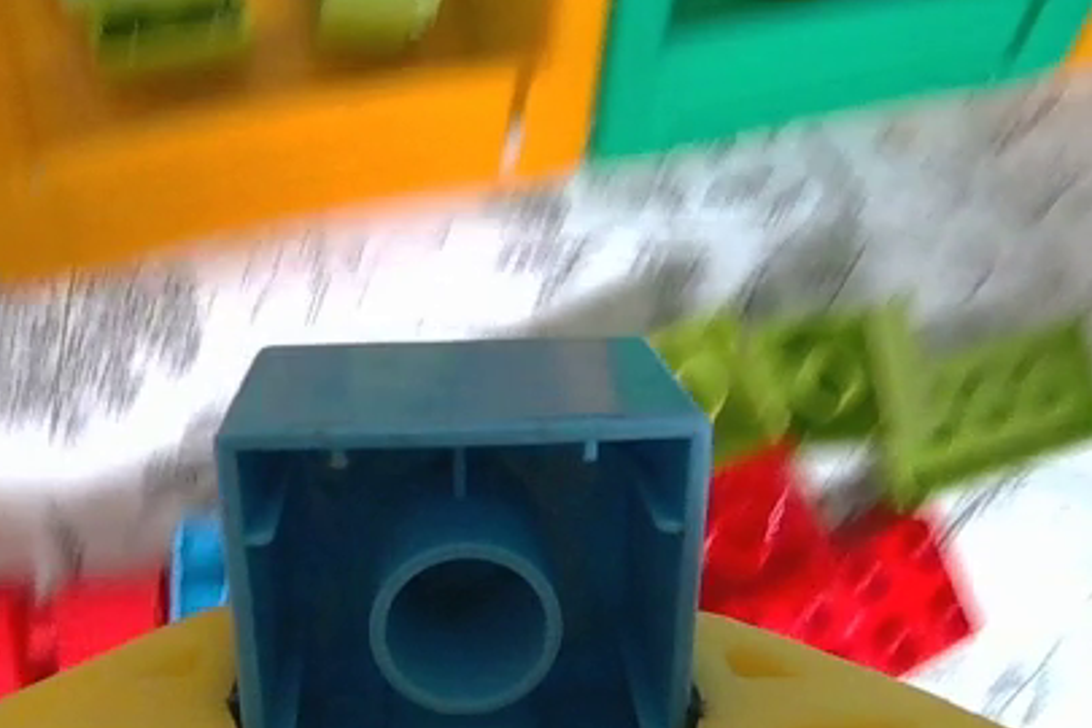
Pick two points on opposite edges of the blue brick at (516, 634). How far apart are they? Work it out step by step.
Physical span ~ 3.1 cm
Edge pixels: (238, 634), (691, 634)
Span in the image = 691 - 238 = 453 px
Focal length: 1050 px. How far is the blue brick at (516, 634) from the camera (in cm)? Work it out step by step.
Distance = focal length * physical span / span in the image = 1050 * 3.1 / 453 = 7.2 cm
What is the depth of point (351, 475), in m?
0.08
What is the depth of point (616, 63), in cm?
20.2
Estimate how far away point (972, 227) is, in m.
0.27
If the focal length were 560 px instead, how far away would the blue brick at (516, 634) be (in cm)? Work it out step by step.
Distance = focal length * physical span / span in the image = 560 * 3.1 / 453 = 3.8 cm
